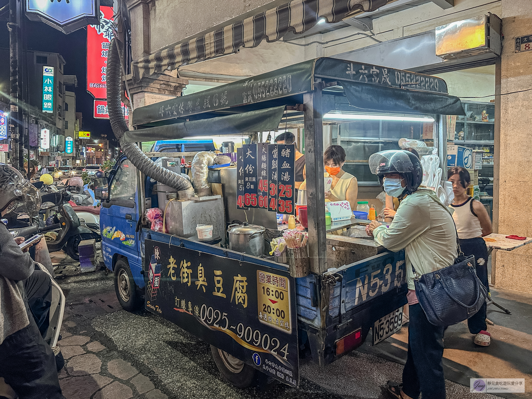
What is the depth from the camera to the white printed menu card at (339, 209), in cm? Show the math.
Edges: (328, 211), (350, 208)
Actual size across the view ≈ 25.3 cm
Size in the image = √((350 - 328)² + (211 - 208)²) = 22 px
Focal length ≈ 350 px
Depth = focal length × actual size / size in the image = 350 × 25.3 / 22 = 402.5 cm
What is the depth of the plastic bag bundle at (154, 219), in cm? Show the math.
Edges: (154, 207), (154, 231)
Actual size across the view ≈ 28.9 cm
Size in the image = 231 - 207 = 24 px
Depth = focal length × actual size / size in the image = 350 × 28.9 / 24 = 421.5 cm
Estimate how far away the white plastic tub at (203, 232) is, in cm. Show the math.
Edges: (195, 228), (213, 228)
Actual size across the view ≈ 18.2 cm
Size in the image = 213 - 195 = 18 px
Depth = focal length × actual size / size in the image = 350 × 18.2 / 18 = 353.9 cm
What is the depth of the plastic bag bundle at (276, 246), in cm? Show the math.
Edges: (277, 237), (277, 256)
Actual size across the view ≈ 16.1 cm
Size in the image = 256 - 237 = 19 px
Depth = focal length × actual size / size in the image = 350 × 16.1 / 19 = 296.6 cm
